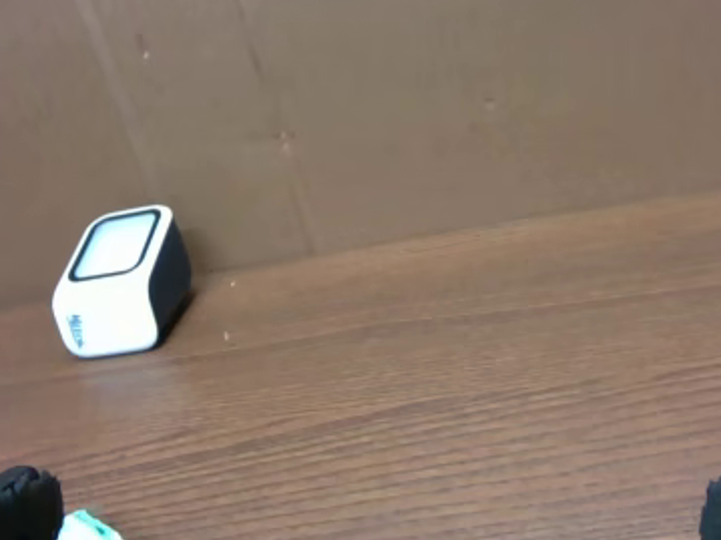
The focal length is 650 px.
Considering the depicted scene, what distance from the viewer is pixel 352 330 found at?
512mm

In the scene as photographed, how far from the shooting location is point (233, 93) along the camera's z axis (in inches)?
23.91

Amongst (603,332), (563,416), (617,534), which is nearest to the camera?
(617,534)

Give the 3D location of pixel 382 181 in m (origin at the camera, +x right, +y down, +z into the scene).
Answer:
(0.022, -0.085, 0.626)

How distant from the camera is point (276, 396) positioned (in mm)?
457

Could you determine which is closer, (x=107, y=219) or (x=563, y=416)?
(x=563, y=416)

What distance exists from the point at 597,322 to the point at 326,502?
22.1 cm

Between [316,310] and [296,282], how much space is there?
0.068m

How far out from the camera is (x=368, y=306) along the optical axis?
1.781ft

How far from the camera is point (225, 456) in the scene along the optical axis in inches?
16.21

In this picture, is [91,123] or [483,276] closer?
[483,276]

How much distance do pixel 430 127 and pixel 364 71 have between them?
7.8 cm

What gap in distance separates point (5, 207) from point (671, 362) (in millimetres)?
653

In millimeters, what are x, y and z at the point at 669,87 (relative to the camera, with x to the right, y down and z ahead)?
(270, -159, 551)

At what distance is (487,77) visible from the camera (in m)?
0.569

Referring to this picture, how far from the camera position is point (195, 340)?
1.844 feet

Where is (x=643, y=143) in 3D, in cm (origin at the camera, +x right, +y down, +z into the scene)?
(25.7, -11.5, 57.5)

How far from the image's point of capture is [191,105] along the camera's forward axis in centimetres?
61.8

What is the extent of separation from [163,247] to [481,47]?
32.9 cm

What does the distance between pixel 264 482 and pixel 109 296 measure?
0.246 meters

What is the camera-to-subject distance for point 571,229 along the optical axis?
576mm

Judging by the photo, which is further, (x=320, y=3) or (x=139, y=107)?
(x=139, y=107)

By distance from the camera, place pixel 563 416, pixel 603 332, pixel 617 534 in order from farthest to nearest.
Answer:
pixel 603 332 → pixel 563 416 → pixel 617 534
